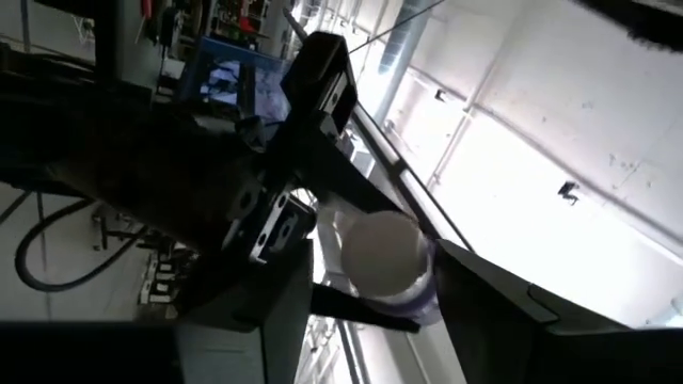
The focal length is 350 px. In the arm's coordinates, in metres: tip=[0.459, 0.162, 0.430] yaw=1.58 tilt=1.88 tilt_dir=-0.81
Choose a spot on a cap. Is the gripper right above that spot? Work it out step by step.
Cap: pixel (380, 251)
Where the gripper would land: (374, 253)
Offset right in the picture ≈ 0.003 m
Offset up in the picture ≈ 0.000 m
Picture right, in the arm's axes = (cos(yaw), sin(yaw)) = (cos(1.58), sin(1.58)) = (-0.009, 1.000)
Picture up, in the arm's axes = (-sin(yaw), cos(yaw)) = (-1.000, -0.009)
Move = offset right × picture right + offset up × picture up = 0.003 × (-0.009, 1.000) + 0.000 × (-1.000, -0.009) = (0.000, 0.003) m
Target = tip + move = (0.459, 0.162) + (0.000, 0.003) = (0.459, 0.165) m
Length of the move = √(0.000² + 0.003²) = 0.003 m
Lined up (within 0.02 m)? 0.003 < 0.02, so yes
